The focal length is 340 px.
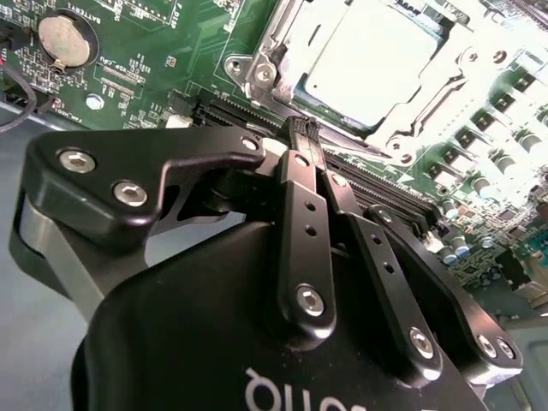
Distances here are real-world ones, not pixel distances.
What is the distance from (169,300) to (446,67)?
0.448ft

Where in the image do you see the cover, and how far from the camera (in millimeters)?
(396, 130), 154 millimeters

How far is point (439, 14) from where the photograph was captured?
5.00 inches

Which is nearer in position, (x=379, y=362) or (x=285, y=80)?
(x=379, y=362)

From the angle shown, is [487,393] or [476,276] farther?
[476,276]

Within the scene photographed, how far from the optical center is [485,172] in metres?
0.17

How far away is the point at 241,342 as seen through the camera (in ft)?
0.20

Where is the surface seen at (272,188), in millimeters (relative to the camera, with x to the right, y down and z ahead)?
(0, -5, 118)

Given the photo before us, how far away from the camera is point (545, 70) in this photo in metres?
0.14

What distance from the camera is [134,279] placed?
0.07 meters

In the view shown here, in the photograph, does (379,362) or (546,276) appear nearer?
(379,362)

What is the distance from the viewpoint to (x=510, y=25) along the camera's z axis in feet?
0.43

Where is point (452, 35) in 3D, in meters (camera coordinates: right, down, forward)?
(0.068, -0.064, 0.127)

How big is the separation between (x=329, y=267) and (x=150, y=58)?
0.12 m

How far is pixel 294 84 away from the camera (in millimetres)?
141

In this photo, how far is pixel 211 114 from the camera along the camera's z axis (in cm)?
15.5

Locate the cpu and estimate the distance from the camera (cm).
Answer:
(377,60), 13.4 cm

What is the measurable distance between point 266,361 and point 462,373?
0.194 feet

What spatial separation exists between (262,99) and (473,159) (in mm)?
109
